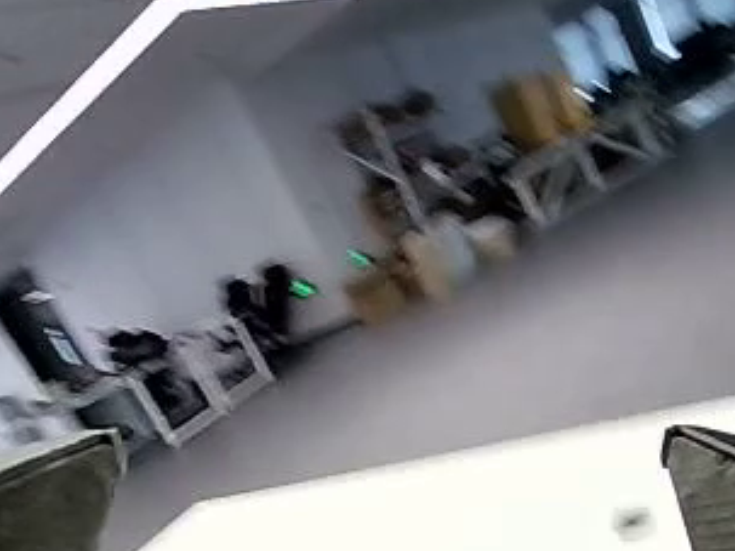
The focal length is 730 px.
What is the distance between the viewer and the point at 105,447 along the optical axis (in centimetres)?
9.3

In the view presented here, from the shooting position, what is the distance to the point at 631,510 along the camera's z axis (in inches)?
15.75

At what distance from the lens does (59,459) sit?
0.082 meters

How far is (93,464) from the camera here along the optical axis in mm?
89

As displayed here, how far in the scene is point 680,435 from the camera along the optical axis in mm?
95

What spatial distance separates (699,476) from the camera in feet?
0.290
